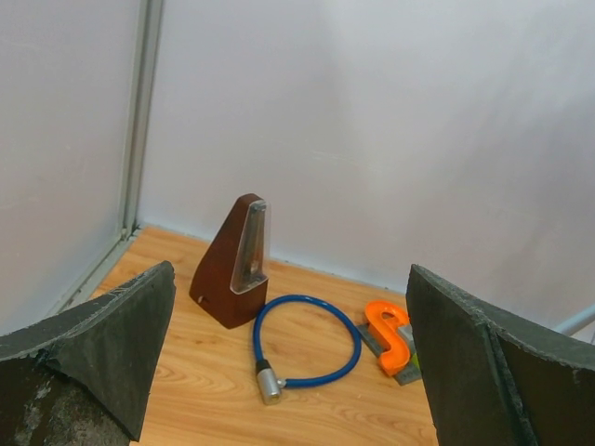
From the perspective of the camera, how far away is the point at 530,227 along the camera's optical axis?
81.3cm

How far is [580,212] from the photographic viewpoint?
2.605 feet

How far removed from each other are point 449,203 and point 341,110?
0.934 ft

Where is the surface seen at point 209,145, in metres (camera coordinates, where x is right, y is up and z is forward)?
(-0.167, 0.147, 0.763)

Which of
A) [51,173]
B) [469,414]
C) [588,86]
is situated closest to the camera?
[469,414]

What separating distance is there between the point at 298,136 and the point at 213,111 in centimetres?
16.3

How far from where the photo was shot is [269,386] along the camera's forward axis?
528mm

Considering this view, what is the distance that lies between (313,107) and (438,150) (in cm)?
24.6

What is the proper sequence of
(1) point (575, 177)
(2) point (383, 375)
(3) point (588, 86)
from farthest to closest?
(1) point (575, 177) → (3) point (588, 86) → (2) point (383, 375)

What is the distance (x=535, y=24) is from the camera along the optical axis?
0.656m

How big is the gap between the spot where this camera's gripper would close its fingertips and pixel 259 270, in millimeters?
497

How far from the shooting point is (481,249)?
838 mm

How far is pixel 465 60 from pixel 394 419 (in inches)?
23.05

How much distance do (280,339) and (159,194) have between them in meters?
0.390

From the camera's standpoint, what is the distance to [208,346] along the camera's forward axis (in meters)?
0.584

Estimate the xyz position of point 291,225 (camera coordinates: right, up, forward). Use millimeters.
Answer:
(-13, -5, 829)

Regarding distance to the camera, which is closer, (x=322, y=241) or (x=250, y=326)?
(x=250, y=326)

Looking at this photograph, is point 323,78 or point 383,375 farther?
point 323,78

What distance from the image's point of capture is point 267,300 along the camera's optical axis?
2.344ft

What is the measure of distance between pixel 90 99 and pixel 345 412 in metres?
0.561

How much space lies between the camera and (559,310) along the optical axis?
0.898 m

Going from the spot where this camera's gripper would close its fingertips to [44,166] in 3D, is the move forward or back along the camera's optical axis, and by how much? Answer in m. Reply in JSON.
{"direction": "forward", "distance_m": 0.339}

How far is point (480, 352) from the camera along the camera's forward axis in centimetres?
9.2

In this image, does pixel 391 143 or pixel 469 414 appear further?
pixel 391 143

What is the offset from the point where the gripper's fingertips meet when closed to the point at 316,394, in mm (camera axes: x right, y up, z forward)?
(30, -224, 416)

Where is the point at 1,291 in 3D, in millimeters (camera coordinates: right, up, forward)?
(-348, -80, 463)

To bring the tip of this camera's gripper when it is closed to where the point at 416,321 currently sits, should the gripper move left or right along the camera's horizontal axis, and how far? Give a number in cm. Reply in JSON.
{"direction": "right", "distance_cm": 4.3}
